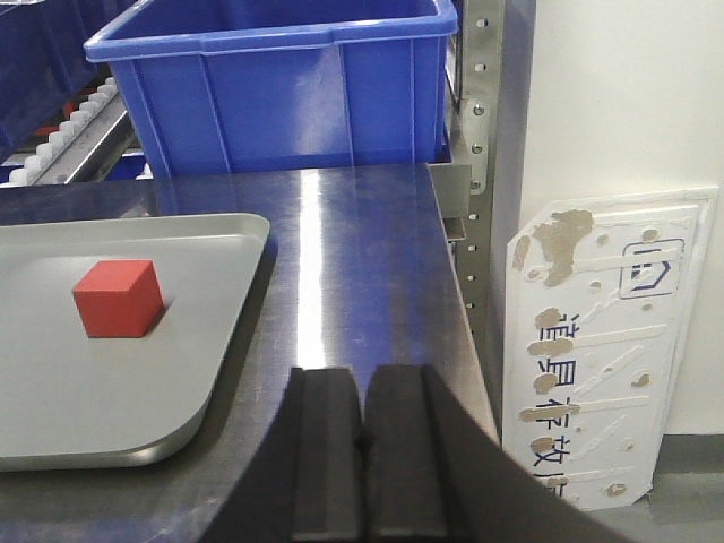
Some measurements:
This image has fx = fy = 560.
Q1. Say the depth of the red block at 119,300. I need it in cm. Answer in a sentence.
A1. The range from the camera to the red block at 119,300 is 33.6 cm.

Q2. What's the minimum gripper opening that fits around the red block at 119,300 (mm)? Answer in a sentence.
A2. The red block at 119,300 is roughly 52 mm across.

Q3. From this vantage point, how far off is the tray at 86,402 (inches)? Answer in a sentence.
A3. The tray at 86,402 lies at roughly 12.4 in from the camera.

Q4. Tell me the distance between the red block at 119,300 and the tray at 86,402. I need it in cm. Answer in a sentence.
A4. The vector from the red block at 119,300 to the tray at 86,402 has a length of 6.0 cm.

